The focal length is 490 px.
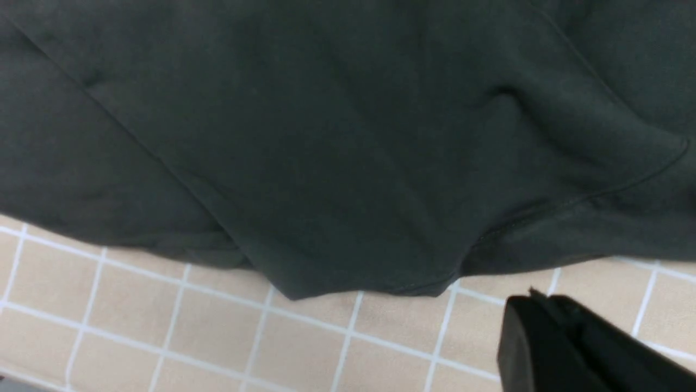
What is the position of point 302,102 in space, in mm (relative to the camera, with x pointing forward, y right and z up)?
(261, -30, 54)

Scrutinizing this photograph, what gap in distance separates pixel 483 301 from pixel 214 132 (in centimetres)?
16.9

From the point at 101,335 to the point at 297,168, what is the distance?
143 mm

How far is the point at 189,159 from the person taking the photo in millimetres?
267

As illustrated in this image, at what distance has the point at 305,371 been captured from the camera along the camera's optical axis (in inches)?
10.47

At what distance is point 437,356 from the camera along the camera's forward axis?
0.261 metres

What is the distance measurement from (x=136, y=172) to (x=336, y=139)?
112 millimetres

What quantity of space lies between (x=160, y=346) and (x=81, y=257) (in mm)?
66

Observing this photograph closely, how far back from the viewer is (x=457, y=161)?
252 millimetres

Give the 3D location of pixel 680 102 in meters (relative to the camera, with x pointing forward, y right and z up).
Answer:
(0.254, 0.165, 0.053)

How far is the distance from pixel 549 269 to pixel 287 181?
0.144m

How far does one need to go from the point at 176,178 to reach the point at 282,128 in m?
0.065

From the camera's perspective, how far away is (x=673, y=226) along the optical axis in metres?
0.249

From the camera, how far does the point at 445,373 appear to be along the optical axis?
261mm

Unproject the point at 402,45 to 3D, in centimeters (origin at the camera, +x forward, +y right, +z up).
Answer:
(26.2, 2.4, 8.5)

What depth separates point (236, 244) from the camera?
25.8cm

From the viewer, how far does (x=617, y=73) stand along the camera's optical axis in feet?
0.842

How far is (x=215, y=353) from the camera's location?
0.269m
